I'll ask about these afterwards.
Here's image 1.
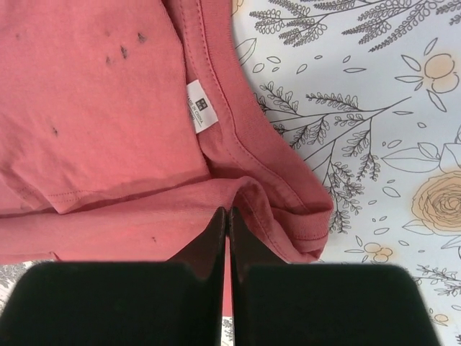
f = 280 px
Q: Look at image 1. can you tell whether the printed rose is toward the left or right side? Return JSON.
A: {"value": "right"}
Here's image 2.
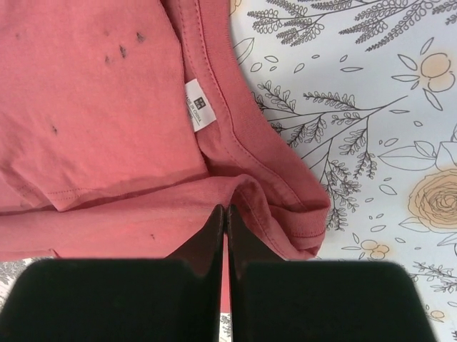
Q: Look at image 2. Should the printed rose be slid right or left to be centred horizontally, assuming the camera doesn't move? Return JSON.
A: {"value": "left"}
